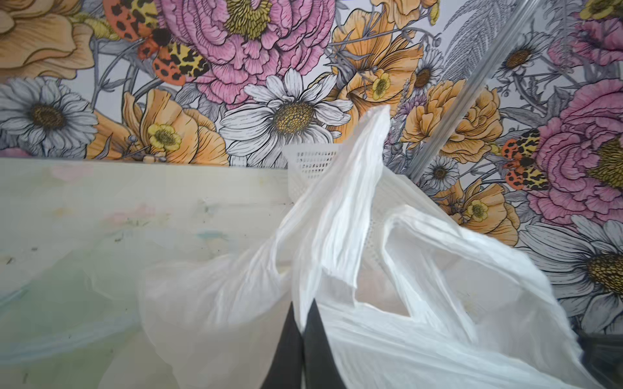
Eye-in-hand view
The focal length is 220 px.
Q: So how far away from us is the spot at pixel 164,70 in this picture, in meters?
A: 0.396 m
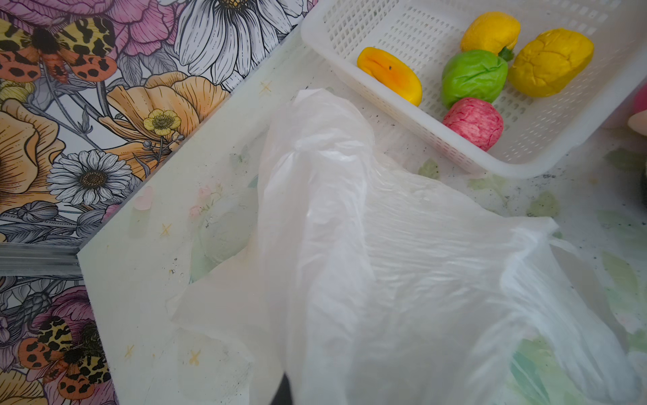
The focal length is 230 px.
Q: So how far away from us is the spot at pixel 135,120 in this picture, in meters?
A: 0.431 m
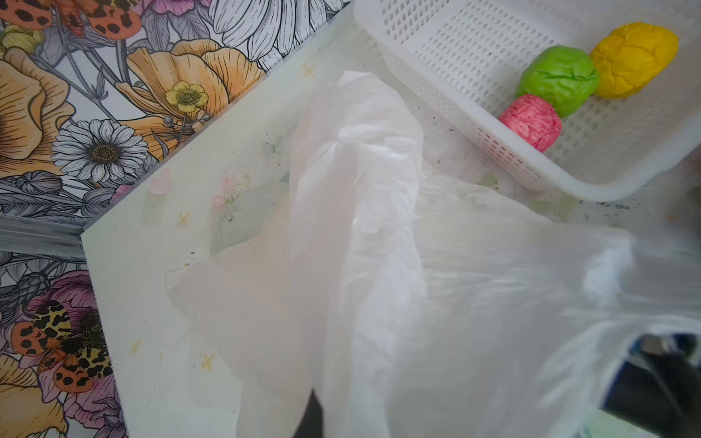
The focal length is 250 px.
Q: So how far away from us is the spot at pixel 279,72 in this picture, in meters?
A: 0.462 m
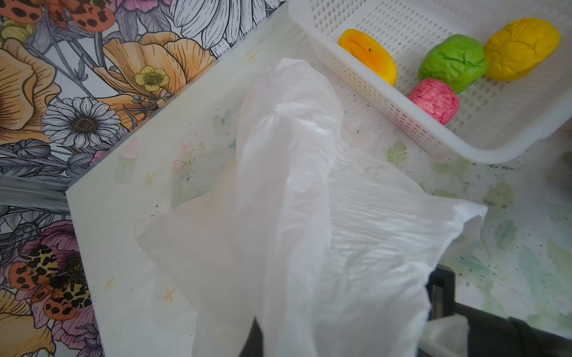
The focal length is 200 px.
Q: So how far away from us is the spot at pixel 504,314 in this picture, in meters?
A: 0.249 m
